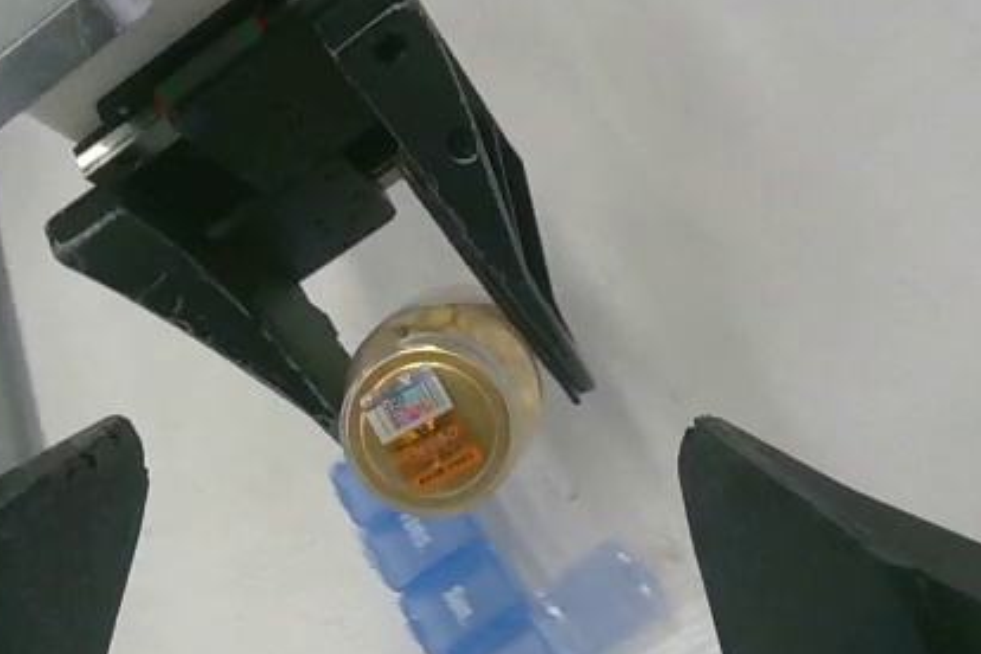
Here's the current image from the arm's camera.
[request] From the tips of the fingers, how far forward along the approach axis is the narrow translucent-blue pill organizer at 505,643?
[reply] 3.7 cm
[request] On which side, left or right, of the fingers is the narrow translucent-blue pill organizer?
[reply] right
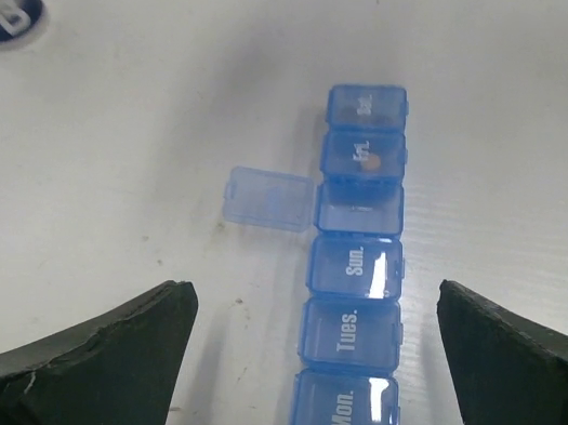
[request] From the tips of the fingers, how far forward along the approach axis is the small bottle?
[reply] 20.4 cm
[request] On which side, left or right, of the fingers is the pill organizer at 344,413?
[reply] right
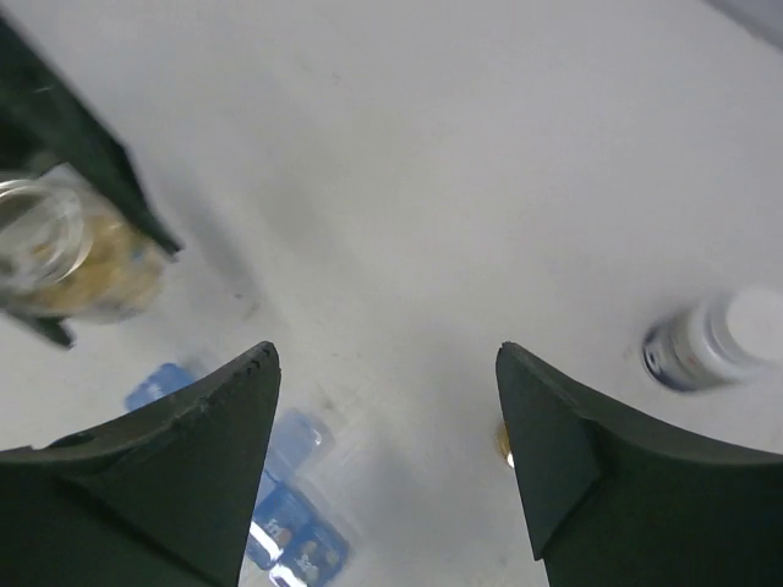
[request] From the tips of the fingers, how far forward along the approach axis is the bottle at 724,341?
[reply] 5.5 cm
[request] On which side, left or right, of the fingers is the bottle at 724,341?
[reply] right
